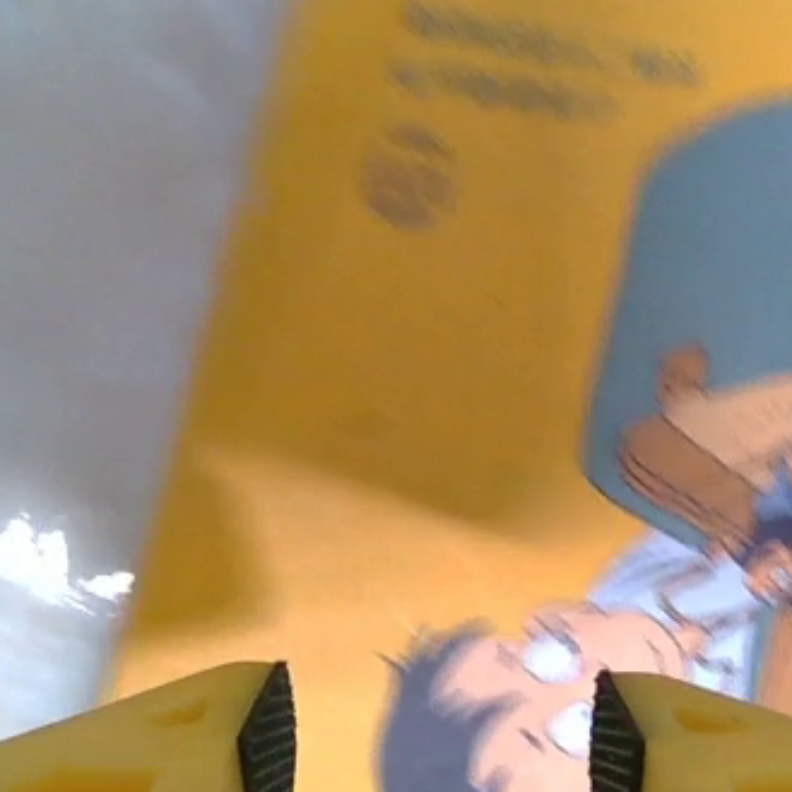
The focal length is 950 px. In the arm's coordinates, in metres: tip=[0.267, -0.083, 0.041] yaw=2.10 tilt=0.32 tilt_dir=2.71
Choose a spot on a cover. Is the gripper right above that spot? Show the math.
Cover: pixel (408, 364)
Spot straight below the gripper: (388, 586)
Offset right in the image ≈ 0.002 m
Offset up in the image ≈ 0.028 m
Image right, in the arm's axes = (cos(yaw), sin(yaw)) = (cos(2.10), sin(2.10)) = (-0.505, 0.863)
Image up, in the arm's axes = (-sin(yaw), cos(yaw)) = (-0.863, -0.505)
Move = offset right × image right + offset up × image up = 0.002 × (-0.505, 0.863) + 0.028 × (-0.863, -0.505) = (-0.025, -0.012) m
New position = tip + move = (0.267, -0.083) + (-0.025, -0.012) = (0.242, -0.095) m
Length of the move = √((-0.025)² + (-0.012)²) = 0.028 m
Lined up (within 0.02 m)? 0.028 ≥ 0.02, so no
